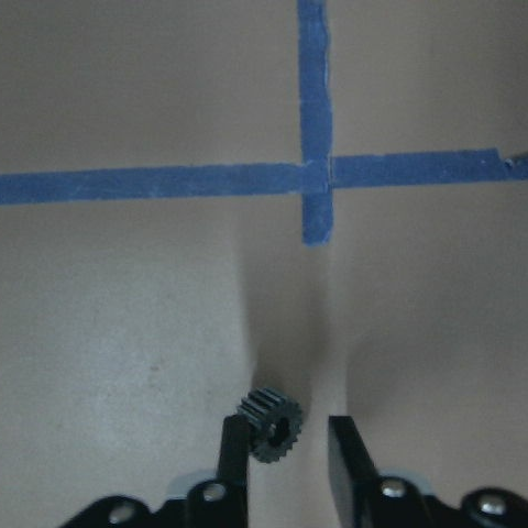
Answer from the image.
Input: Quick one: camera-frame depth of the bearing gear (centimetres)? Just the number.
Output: 17
